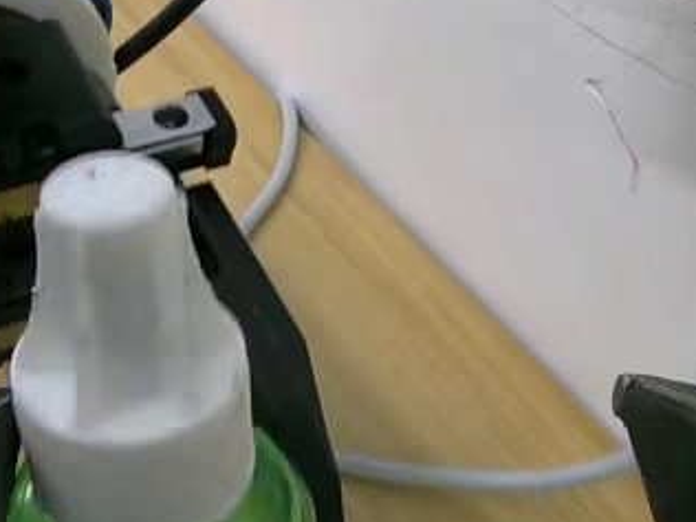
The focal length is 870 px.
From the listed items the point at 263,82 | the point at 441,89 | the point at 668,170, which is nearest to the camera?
the point at 668,170

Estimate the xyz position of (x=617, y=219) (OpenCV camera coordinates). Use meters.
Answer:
(0.092, -0.014, 0.309)

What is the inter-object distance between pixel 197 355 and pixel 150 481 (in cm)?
1.4

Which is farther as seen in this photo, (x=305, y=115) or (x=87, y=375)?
(x=305, y=115)

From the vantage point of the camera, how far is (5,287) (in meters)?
0.146

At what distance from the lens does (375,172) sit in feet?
1.397

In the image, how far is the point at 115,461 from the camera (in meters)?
0.086

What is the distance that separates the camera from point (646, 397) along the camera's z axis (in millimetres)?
101

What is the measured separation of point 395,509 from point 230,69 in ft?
0.896

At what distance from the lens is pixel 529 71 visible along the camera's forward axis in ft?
1.058

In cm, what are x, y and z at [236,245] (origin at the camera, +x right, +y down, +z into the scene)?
(-2.1, -0.3, 16.1)

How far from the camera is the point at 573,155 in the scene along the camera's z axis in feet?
1.040

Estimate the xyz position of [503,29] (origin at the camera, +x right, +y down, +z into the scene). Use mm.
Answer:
(55, -83, 325)

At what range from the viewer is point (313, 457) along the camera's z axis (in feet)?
0.453

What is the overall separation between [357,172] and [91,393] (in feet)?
1.175

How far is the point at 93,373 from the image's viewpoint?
84 mm

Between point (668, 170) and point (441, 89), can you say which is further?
point (441, 89)

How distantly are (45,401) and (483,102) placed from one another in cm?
28.7

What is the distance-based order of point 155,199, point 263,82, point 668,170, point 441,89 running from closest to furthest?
point 155,199 < point 668,170 < point 441,89 < point 263,82

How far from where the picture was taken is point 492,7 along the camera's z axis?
0.326m

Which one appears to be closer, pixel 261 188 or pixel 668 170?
pixel 668 170

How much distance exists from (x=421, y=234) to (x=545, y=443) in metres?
0.116
